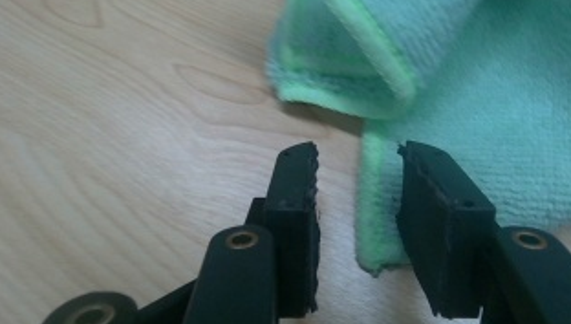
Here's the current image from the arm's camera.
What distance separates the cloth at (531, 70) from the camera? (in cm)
Roughly 11.3 centimetres from the viewpoint.
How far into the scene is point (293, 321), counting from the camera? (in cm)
About 10.6 centimetres from the camera.
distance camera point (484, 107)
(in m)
0.102 metres from the camera.
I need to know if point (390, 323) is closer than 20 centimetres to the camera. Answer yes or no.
Yes
